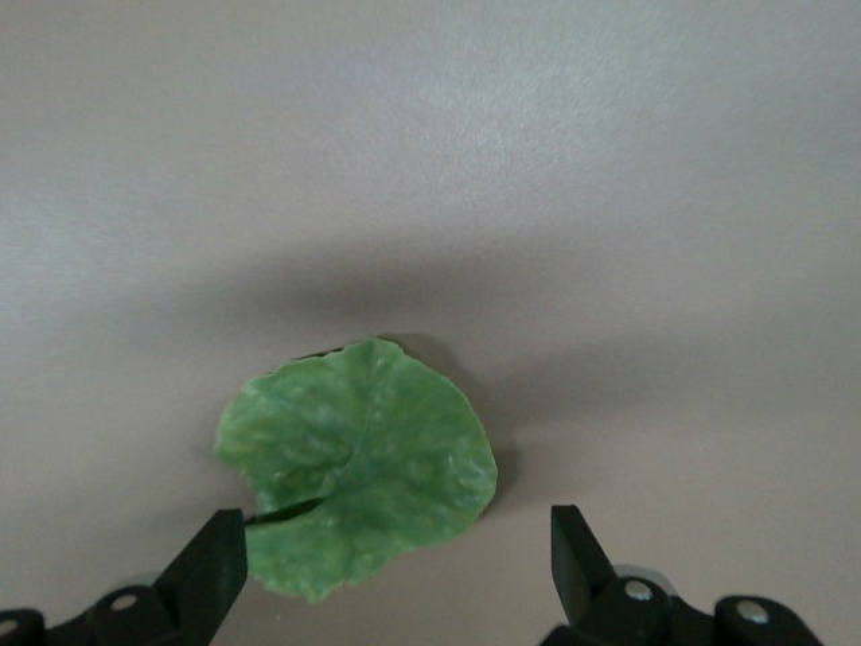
What gripper opening do I need for the leaf in millimeters? No need to be exact.
Answer: 108 mm
What's the z-distance of the leaf from the camera in millimeters? No need to be exact.
Answer: 231 mm
